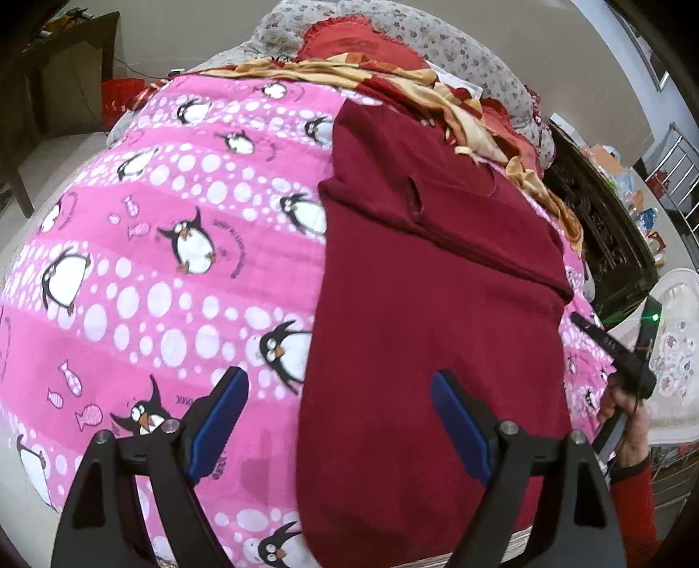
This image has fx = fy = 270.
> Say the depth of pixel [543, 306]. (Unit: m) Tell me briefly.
It's 0.296 m away.
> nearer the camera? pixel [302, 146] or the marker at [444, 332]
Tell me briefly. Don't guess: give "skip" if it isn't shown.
skip
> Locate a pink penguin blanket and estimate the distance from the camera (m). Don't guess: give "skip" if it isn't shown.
[166, 261], 0.166 m
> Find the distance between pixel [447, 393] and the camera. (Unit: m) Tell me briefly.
0.095 m.
